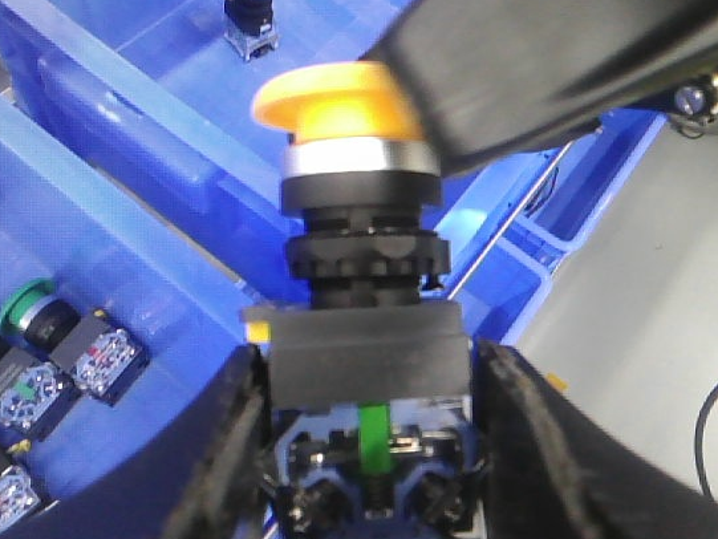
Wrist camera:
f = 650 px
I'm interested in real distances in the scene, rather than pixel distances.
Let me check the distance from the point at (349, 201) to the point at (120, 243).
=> The actual distance between the point at (349, 201) and the point at (120, 243) is close to 6.8 inches.
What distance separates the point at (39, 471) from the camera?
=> From where the picture was taken, the point at (39, 471) is about 14.1 inches away.
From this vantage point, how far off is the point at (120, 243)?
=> From where the picture was taken, the point at (120, 243) is about 10.2 inches away.
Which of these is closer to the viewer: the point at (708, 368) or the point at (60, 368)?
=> For the point at (708, 368) versus the point at (60, 368), closer to the camera is the point at (60, 368).
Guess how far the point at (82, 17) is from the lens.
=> The depth at the point at (82, 17) is 15.7 inches.
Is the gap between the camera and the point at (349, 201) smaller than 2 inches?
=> no
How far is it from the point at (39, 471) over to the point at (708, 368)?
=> Measured in 3D, the distance from the point at (39, 471) to the point at (708, 368) is 43.0 inches.
